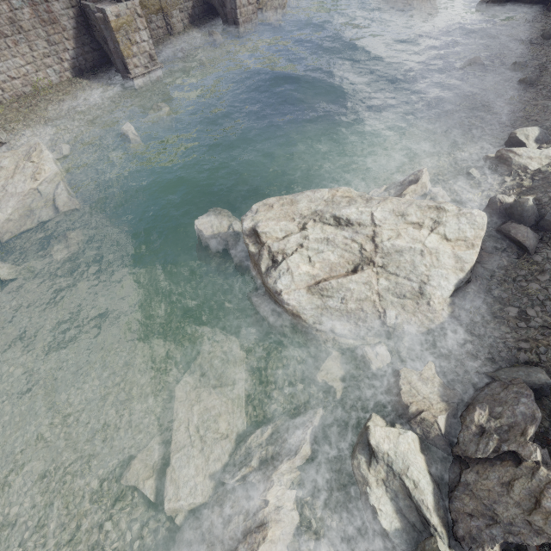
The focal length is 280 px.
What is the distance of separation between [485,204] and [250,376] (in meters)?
10.2

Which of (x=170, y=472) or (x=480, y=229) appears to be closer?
(x=170, y=472)

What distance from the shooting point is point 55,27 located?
1557cm

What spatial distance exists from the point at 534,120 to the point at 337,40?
15.5 meters

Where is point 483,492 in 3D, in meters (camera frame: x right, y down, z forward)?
(3.94, 4.12, 5.23)

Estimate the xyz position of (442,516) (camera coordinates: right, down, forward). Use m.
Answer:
(3.26, 4.72, 5.40)

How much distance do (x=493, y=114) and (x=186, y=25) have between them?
2175cm

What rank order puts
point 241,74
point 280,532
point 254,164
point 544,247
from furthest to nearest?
point 241,74
point 254,164
point 544,247
point 280,532

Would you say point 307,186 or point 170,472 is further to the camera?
point 307,186

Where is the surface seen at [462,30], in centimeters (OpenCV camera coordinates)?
(1299, -1699, 1911)

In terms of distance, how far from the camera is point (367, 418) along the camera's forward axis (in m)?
7.22

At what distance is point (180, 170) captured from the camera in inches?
567

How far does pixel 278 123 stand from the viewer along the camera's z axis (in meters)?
16.5

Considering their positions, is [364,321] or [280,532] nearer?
[280,532]

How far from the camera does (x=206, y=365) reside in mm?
9000

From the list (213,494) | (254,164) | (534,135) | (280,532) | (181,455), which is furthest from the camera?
(254,164)

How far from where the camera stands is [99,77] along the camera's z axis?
17500mm

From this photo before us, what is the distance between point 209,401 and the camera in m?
8.21

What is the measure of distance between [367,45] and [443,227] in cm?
1993

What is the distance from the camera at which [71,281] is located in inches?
440

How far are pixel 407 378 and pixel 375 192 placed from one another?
7.15 metres

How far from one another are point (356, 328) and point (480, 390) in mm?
3177

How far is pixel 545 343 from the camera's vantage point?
22.5ft
